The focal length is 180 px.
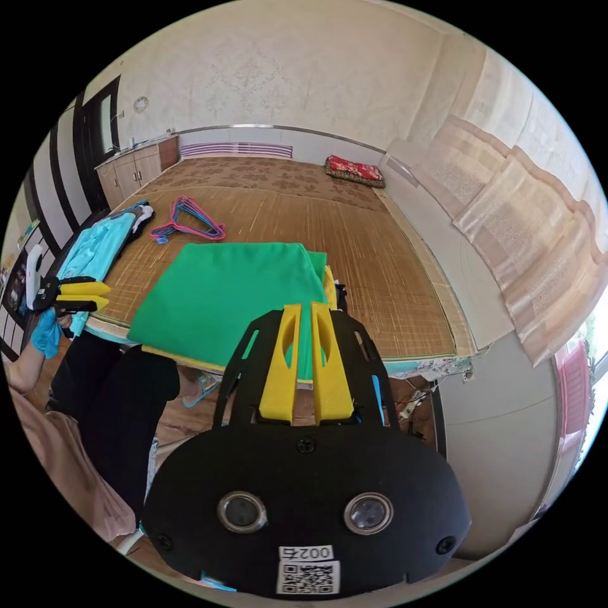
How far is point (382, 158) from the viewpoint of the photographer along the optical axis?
1.35m

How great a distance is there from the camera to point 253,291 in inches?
11.41

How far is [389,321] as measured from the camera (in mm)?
560

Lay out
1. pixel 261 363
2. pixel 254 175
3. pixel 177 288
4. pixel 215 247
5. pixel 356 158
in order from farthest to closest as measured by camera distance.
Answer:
pixel 356 158
pixel 254 175
pixel 215 247
pixel 177 288
pixel 261 363

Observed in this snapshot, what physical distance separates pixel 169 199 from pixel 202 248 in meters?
0.90

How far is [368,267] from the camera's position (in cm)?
68.3

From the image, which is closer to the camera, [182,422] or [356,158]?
[182,422]

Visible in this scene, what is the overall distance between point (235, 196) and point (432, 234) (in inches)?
46.66

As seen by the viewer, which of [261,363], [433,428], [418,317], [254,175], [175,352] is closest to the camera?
[261,363]

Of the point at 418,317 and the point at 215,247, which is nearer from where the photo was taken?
the point at 215,247

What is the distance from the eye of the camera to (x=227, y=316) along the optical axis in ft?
0.86

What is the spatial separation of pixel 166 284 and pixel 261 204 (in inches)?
28.98

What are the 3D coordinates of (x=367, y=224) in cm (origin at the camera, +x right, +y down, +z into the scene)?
(33.3, -46.3, 88.5)

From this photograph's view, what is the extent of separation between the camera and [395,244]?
82.5 cm

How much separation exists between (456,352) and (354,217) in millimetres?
841

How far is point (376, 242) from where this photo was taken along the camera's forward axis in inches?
31.42

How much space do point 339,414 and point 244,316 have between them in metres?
0.23

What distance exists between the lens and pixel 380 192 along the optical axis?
4.191 ft

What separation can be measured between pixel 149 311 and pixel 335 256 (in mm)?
624

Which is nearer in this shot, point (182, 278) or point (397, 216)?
point (182, 278)

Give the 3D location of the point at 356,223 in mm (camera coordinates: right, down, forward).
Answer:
(269, -456, 865)

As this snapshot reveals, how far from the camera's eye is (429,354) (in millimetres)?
520

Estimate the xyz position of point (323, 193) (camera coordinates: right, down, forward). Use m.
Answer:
(0.109, -0.755, 1.024)
